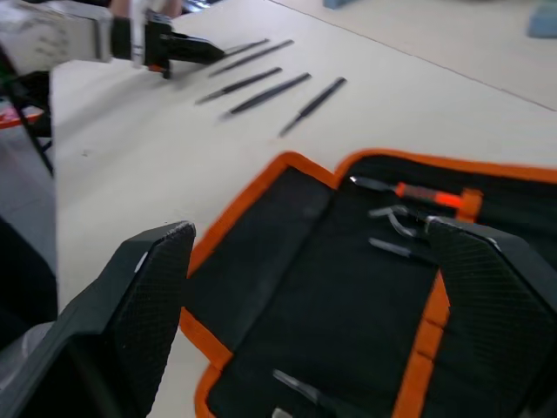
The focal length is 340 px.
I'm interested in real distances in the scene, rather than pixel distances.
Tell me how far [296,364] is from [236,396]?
33 mm

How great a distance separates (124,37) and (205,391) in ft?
1.311

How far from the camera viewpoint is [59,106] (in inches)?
17.82

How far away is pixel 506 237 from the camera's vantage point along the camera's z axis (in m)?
0.073

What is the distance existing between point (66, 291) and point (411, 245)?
0.234m

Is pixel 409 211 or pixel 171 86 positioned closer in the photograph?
pixel 409 211

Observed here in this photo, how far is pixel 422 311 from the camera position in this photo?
0.169 metres

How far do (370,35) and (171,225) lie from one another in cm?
40.0

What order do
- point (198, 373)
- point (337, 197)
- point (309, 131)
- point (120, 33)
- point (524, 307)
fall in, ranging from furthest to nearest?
point (120, 33), point (309, 131), point (337, 197), point (198, 373), point (524, 307)

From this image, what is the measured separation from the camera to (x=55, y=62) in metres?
0.383

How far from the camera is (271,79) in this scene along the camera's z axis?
15.01 inches

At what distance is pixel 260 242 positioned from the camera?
0.724ft

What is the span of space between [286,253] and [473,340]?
0.138 meters

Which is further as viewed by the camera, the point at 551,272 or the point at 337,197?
the point at 337,197

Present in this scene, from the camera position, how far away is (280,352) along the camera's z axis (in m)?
0.173

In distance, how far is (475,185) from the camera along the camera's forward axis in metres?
0.214

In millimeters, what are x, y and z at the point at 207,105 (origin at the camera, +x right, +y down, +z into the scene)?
(-78, -112, 371)

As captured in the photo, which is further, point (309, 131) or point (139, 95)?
point (139, 95)

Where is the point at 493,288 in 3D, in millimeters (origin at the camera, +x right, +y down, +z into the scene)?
(46, 17, 71)

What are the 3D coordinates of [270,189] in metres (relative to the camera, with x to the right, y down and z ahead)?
(-0.006, -0.013, 0.249)

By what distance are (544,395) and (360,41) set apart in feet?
1.346

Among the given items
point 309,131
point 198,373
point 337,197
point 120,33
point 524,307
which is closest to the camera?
point 524,307

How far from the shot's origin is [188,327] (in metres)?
0.190
